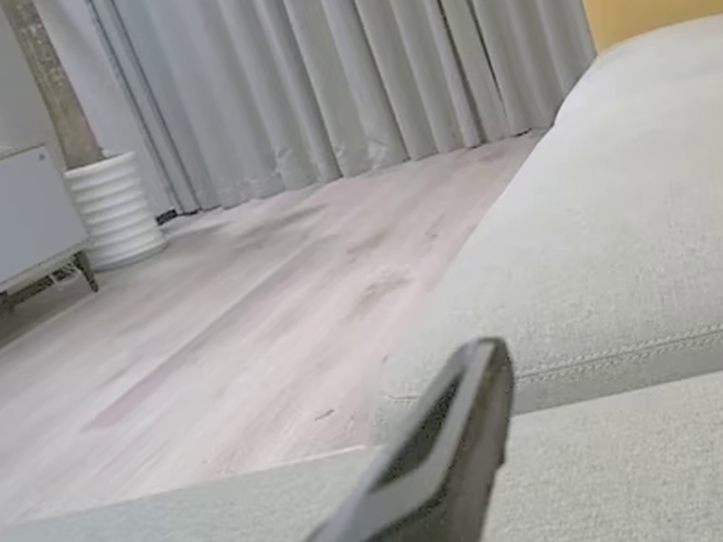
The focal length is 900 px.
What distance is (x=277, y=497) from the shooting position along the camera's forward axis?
0.49 m

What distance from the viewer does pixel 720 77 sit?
137.6cm

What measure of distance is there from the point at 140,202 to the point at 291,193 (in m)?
0.72

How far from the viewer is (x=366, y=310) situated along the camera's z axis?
210.1 cm

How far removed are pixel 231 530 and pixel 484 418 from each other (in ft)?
1.28

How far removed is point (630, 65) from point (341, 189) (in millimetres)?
1896

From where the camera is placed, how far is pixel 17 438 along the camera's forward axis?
6.836 ft

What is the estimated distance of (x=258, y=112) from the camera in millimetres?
4101

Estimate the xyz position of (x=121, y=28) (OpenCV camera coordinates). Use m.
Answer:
(-0.906, -0.971, 4.154)

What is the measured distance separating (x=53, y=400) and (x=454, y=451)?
2.27m

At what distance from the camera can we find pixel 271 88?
159.50 inches

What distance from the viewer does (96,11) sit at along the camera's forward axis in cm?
415.8

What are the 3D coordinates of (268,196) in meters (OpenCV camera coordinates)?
(-0.366, -0.313, 4.195)

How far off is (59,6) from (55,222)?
122.3 centimetres

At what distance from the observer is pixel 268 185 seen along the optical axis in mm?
4202

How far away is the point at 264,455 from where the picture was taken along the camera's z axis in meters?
1.54

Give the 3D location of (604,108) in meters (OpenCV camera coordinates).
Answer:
(0.371, -0.261, 1.407)

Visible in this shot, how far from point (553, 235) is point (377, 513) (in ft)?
2.42
